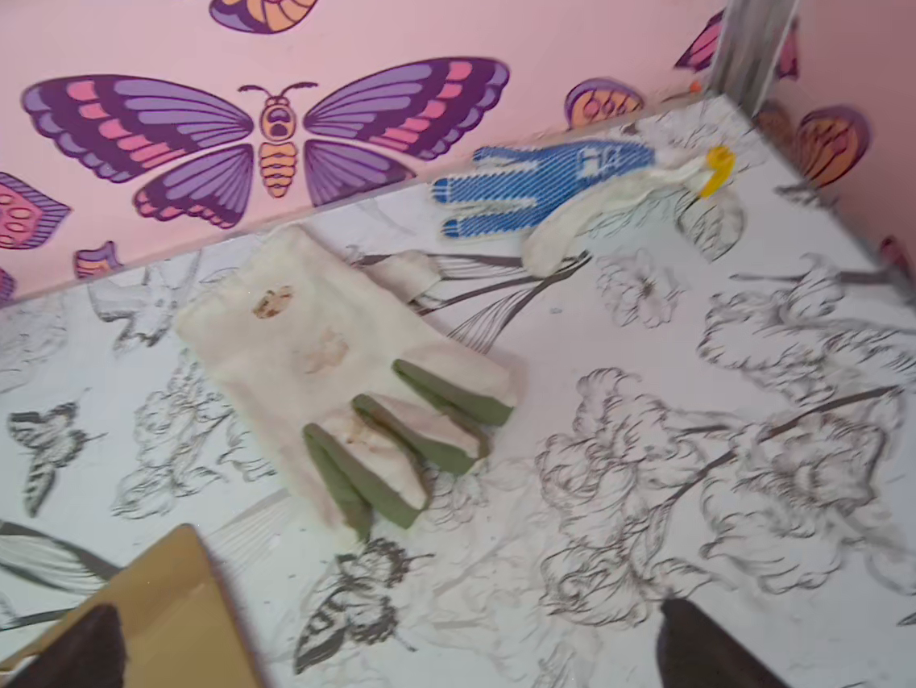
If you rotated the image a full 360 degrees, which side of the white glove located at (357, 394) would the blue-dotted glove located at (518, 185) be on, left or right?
Right
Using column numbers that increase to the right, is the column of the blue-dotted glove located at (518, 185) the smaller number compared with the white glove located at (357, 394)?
No
